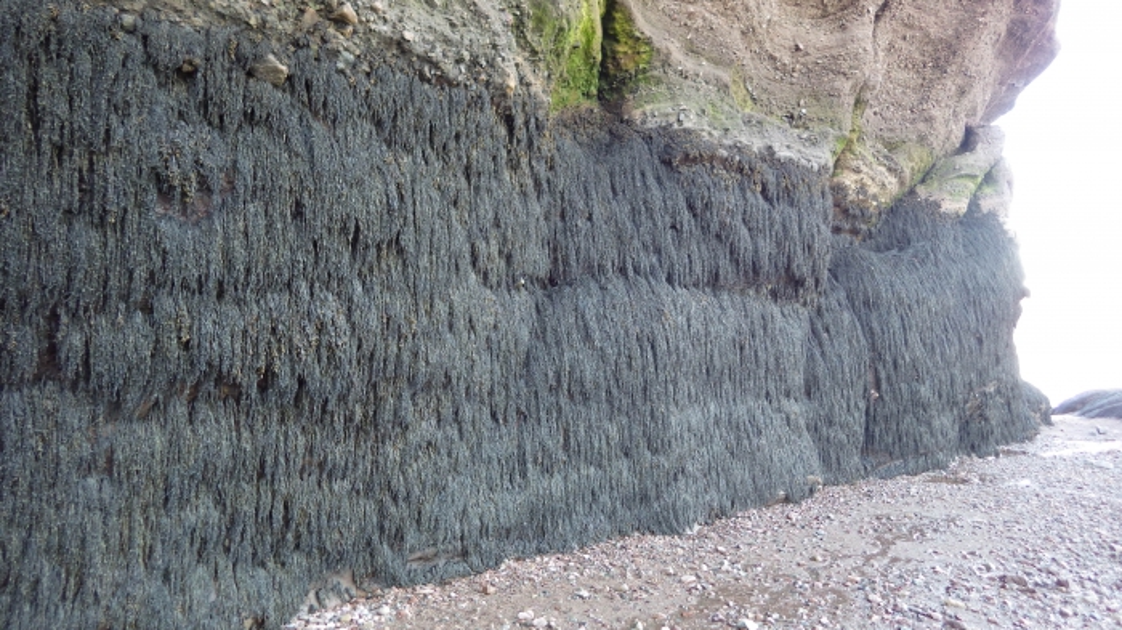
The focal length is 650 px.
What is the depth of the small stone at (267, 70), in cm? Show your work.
Edge pixels: (256, 60), (283, 83)
Physical size ≈ 24.4 cm
Apparent size = √((283 - 256)² + (83 - 60)²) = 35 px
Distance = focal length · physical size / apparent size = 650 · 24.4 / 35 = 453.1 cm
